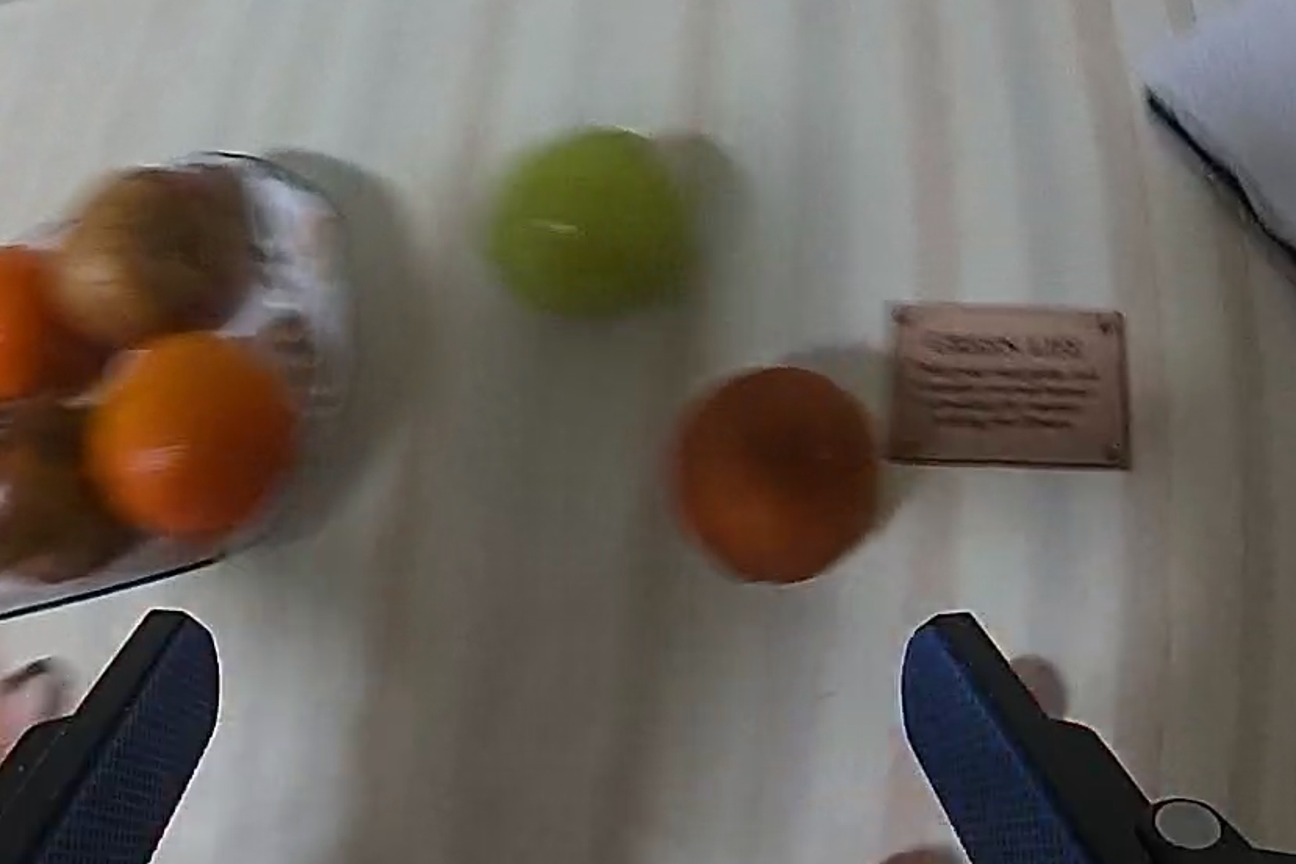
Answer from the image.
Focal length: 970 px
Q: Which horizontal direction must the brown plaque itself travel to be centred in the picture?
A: Left
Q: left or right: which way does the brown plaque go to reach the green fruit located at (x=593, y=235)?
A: Left
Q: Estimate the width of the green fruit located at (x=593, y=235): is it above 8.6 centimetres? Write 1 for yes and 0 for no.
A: 0
